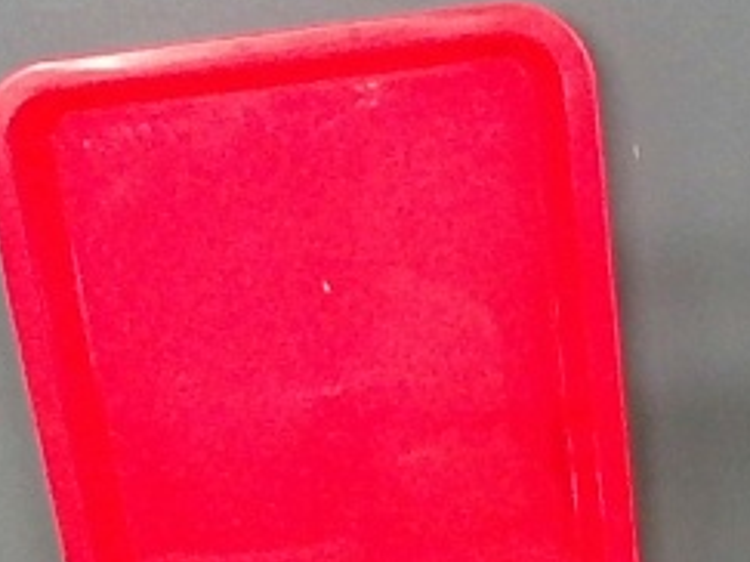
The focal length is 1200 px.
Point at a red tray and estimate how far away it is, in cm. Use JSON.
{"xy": [310, 273], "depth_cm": 54.7}
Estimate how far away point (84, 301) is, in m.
0.551
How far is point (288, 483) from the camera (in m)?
0.572
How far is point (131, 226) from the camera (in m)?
0.543
